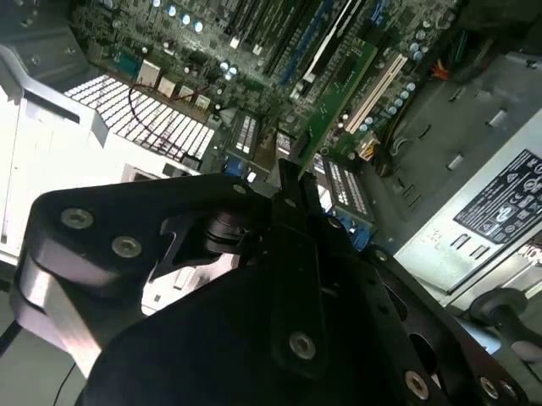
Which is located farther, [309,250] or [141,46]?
[141,46]

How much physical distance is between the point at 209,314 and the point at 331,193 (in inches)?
9.70

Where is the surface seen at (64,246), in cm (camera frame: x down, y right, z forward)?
(0.9, -4.0, 6.5)

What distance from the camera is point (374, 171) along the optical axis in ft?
1.08

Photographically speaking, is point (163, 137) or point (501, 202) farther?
point (163, 137)

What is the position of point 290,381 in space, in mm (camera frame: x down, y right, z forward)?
(34, 4, 62)

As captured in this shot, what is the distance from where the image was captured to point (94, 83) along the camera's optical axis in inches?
11.05

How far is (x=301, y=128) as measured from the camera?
36.2 centimetres

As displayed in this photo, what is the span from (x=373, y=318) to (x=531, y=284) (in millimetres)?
566

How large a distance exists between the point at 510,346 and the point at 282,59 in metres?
0.51

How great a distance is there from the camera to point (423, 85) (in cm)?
32.5

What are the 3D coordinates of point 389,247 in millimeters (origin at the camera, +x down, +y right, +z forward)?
(37, 97, 270)

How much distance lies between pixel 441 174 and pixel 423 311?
182mm

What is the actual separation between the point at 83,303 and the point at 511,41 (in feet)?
0.93

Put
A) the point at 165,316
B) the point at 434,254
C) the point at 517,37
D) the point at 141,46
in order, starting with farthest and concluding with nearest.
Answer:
1. the point at 141,46
2. the point at 434,254
3. the point at 517,37
4. the point at 165,316

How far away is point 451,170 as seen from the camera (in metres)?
0.25

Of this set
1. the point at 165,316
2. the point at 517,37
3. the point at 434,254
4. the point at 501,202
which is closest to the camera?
the point at 165,316

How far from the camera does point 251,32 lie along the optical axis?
0.31m

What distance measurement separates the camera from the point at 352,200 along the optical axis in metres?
0.32

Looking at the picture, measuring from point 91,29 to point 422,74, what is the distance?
31.9cm

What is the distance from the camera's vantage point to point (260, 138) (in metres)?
0.32

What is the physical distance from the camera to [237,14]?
302 mm

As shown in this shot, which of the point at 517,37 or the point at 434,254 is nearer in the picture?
the point at 517,37
